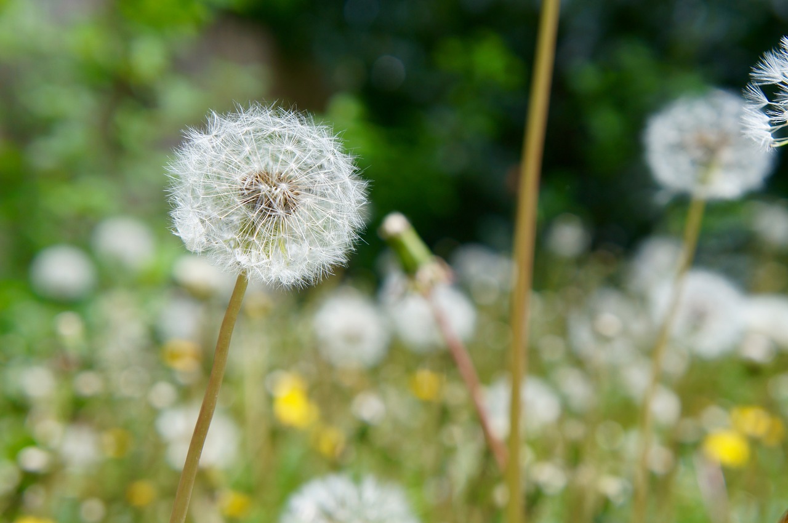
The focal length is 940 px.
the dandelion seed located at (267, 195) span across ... 4.6 cm
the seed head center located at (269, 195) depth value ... 21.2 cm
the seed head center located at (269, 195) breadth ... 1.3 cm
